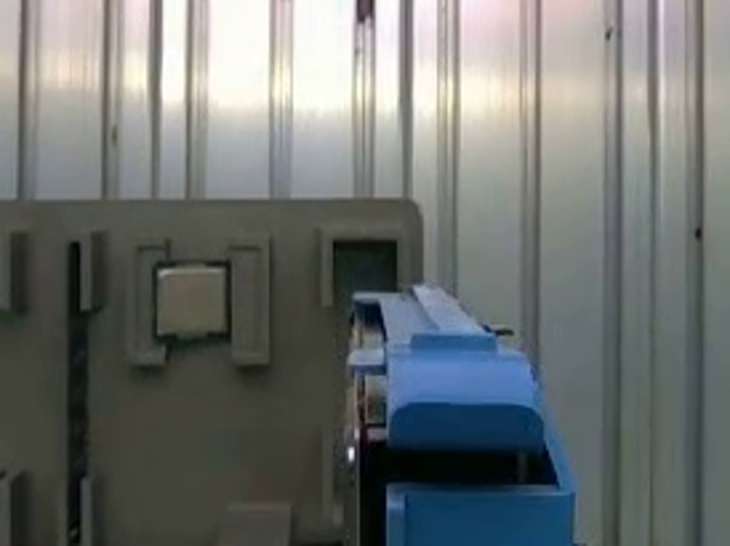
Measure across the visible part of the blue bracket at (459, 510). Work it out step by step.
True size ≈ 2.1 cm
Edge pixels: (385, 517), (573, 500)
Apparent size = √((573 - 385)² + (517 - 500)²) = 189 px
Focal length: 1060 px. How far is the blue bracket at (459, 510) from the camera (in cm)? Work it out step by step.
Distance = focal length · true size / apparent size = 1060 · 2.1 / 189 = 11.8 cm
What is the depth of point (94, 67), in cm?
50.4
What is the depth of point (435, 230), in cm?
50.8
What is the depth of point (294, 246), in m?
0.494
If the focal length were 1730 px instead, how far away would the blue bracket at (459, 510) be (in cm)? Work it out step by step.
Distance = focal length · true size / apparent size = 1730 · 2.1 / 189 = 19.2 cm
